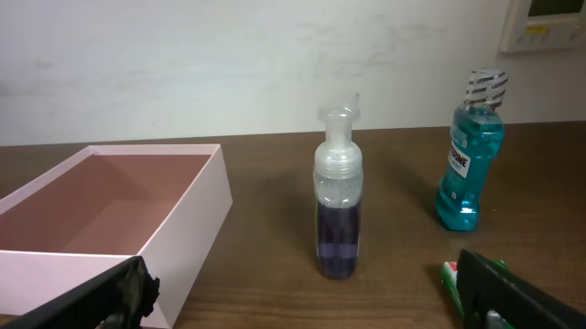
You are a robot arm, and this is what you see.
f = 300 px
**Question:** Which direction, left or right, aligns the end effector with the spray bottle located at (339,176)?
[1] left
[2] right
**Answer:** 2

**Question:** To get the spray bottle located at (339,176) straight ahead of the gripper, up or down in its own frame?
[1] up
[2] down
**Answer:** 2

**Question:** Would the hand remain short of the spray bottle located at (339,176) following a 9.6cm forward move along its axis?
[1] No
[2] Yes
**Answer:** 2

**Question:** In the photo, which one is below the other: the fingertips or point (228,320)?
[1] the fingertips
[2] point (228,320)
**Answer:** 2

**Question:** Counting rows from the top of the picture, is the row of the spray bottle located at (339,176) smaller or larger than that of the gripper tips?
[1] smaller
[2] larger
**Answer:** 1

